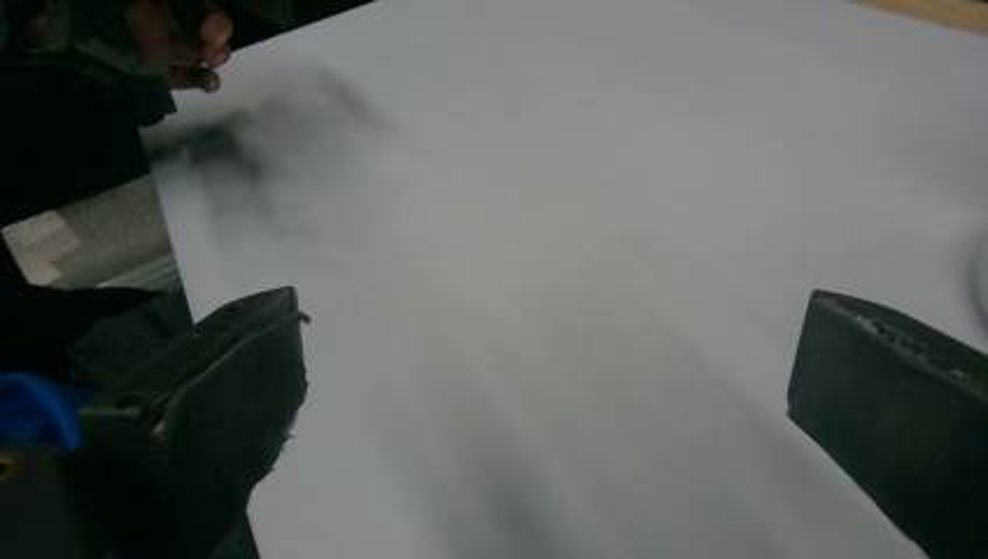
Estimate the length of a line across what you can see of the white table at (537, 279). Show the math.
Physical size: about 38.2 cm
Edges: (185, 279), (968, 279)
Apparent size = 968 - 185 = 783 px
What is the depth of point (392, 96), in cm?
38.2
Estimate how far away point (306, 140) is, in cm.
35.8
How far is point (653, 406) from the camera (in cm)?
19.9
